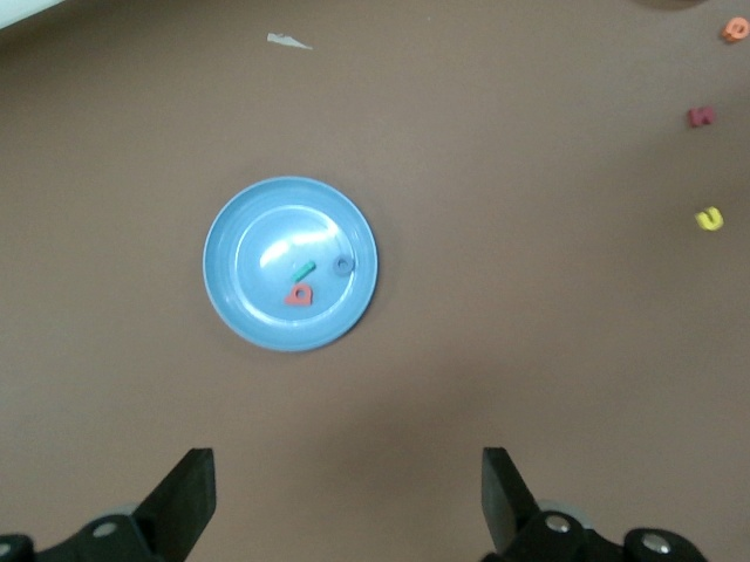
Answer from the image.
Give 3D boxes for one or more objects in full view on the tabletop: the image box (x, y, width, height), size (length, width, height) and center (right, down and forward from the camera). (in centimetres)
blue plate: [204, 177, 173, 174]; [19.6, 19.3, 1.7]; [-9.8, -1.8, 53.3] cm

